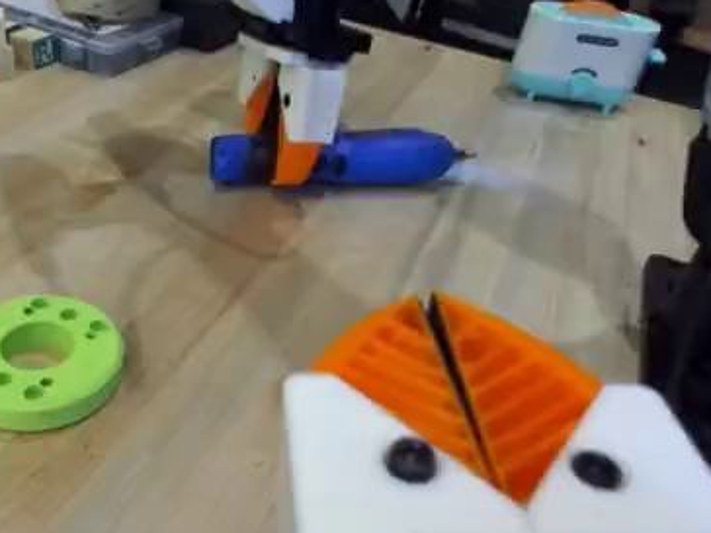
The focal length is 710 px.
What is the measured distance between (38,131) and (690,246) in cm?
54.3

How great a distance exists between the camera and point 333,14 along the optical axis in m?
0.495

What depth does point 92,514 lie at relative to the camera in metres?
0.303

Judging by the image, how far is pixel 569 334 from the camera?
1.592 ft

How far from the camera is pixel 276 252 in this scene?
1.623 ft

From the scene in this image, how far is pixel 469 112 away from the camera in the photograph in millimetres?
769

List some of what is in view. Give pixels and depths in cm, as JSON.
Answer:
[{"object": "screwdriver", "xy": [389, 157], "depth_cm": 57.3}]

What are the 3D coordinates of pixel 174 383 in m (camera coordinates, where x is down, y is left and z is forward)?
(0.064, 0.098, 0.376)

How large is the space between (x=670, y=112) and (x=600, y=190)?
0.266 metres

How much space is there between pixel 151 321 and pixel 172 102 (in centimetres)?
31.8

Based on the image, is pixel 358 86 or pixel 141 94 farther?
pixel 358 86

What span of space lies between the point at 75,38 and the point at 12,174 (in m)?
0.220

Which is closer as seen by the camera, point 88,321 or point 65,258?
point 88,321

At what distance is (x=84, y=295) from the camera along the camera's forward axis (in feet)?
1.373

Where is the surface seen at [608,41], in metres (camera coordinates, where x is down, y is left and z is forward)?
(-0.229, -0.255, 0.779)

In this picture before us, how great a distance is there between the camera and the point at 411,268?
1.677 ft

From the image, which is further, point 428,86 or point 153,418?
point 428,86

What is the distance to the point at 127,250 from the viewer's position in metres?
0.464
